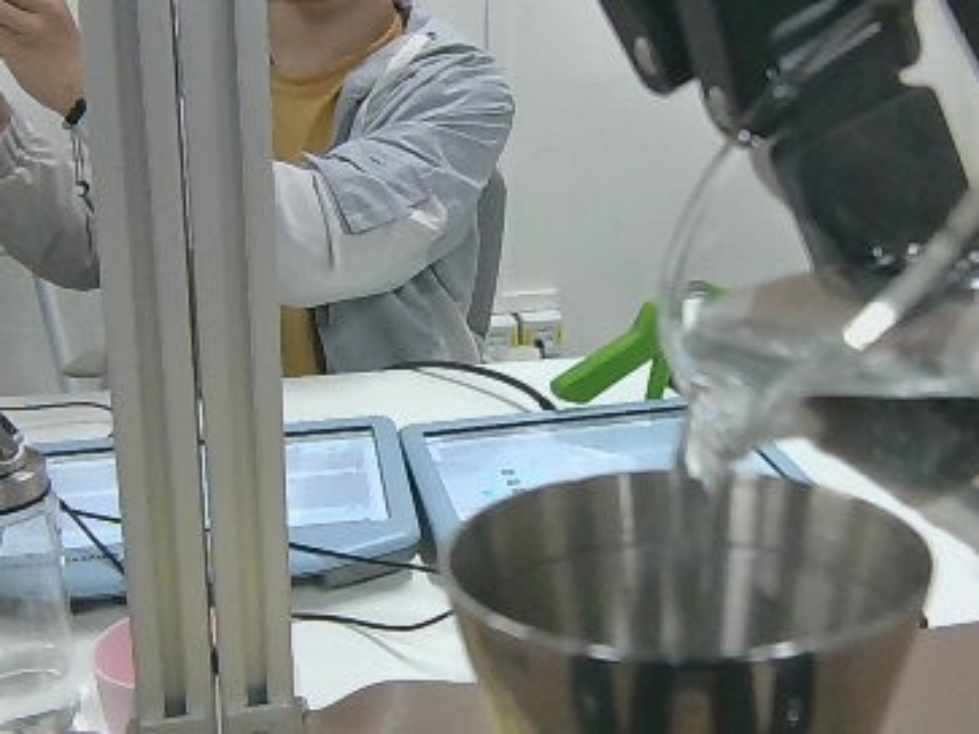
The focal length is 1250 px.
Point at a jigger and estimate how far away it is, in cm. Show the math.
Location: (718, 713)
Endpoints: (494, 721), (880, 721)
Span in pixels = 880 - 494 = 386 px
Actual span ≈ 3.5 cm
Depth = focal length × actual span / span in pixels = 1250 × 3.5 / 386 = 11.3 cm
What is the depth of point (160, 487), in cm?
48.1
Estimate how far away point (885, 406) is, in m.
0.141
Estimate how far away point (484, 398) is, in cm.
117.4
